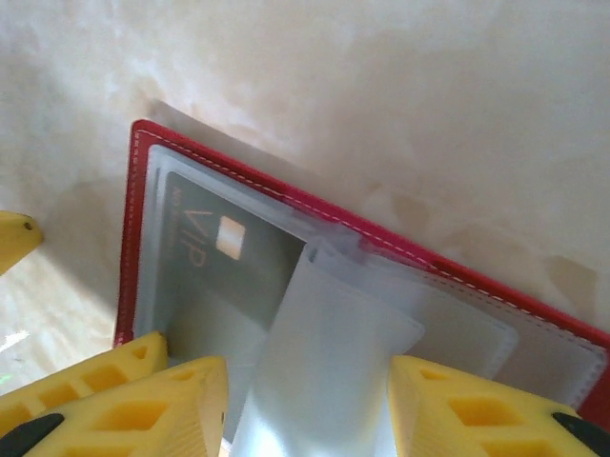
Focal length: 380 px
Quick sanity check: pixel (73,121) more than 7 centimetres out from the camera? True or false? true
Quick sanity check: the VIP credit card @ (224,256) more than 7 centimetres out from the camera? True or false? true
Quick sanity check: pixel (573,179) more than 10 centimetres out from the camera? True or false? false
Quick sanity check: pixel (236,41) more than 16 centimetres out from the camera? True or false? false
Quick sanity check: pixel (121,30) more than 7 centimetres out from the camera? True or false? true
